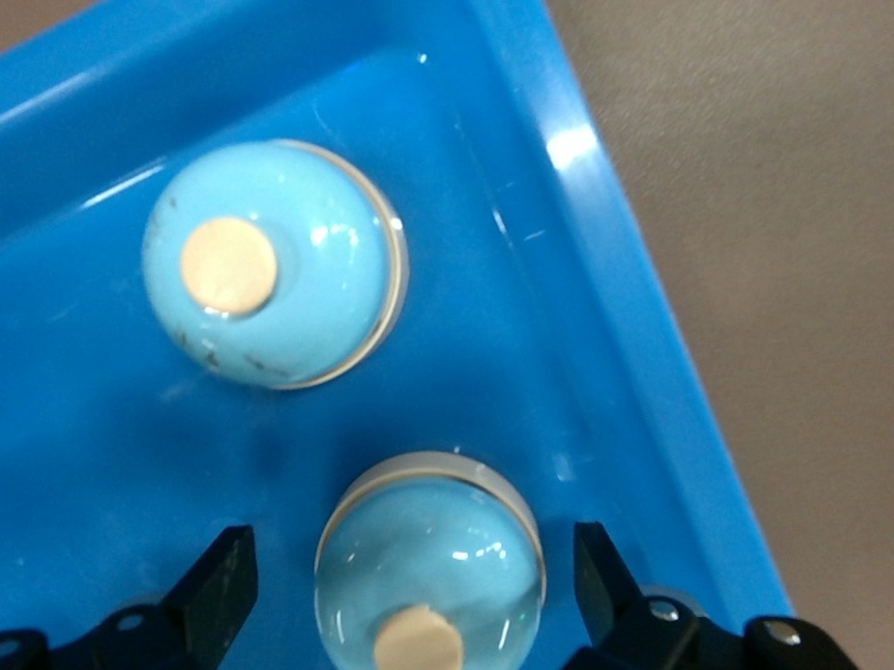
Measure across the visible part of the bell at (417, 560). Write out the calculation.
Real size ≈ 5.9 cm
Endpoints: (314, 560), (544, 560)
Apparent size = 544 - 314 = 230 px
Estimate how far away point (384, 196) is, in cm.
14.4
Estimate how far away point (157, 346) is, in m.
0.157
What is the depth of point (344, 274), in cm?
12.1
